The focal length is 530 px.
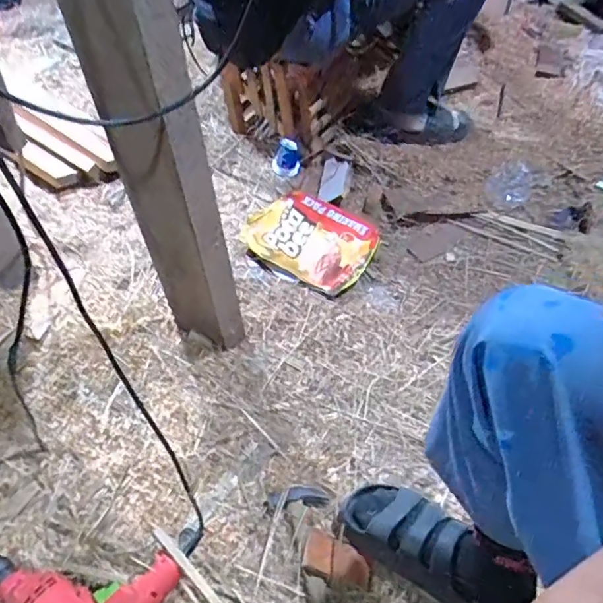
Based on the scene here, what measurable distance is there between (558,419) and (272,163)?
3.735 ft

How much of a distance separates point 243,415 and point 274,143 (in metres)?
0.841

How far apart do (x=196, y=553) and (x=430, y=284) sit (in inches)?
27.06

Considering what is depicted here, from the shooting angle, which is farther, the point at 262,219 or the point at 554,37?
the point at 554,37

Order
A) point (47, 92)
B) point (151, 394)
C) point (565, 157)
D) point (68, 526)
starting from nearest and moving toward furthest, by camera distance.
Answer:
point (68, 526) → point (151, 394) → point (565, 157) → point (47, 92)

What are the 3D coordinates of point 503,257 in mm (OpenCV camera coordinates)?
(447, -97, 1165)

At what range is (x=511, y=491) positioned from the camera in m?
0.378

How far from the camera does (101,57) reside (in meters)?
0.570

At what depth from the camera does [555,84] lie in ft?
4.810

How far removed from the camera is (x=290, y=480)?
81.7cm

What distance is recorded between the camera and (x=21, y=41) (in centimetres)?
192.8

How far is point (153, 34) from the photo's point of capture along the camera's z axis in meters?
0.543

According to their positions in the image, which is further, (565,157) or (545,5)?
(545,5)

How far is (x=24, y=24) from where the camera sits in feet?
6.381

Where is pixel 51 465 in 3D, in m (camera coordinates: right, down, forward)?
(-0.386, 0.253, 0.813)

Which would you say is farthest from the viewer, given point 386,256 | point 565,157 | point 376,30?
point 376,30

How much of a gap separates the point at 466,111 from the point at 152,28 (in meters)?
1.183

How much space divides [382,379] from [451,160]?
0.704m

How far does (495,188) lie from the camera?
1.297 metres

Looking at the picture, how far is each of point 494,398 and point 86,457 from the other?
2.217 ft

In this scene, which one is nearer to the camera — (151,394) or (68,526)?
(68,526)

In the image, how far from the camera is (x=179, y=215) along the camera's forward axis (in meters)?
0.717

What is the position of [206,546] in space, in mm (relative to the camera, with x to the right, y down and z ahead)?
(-132, 343, 737)
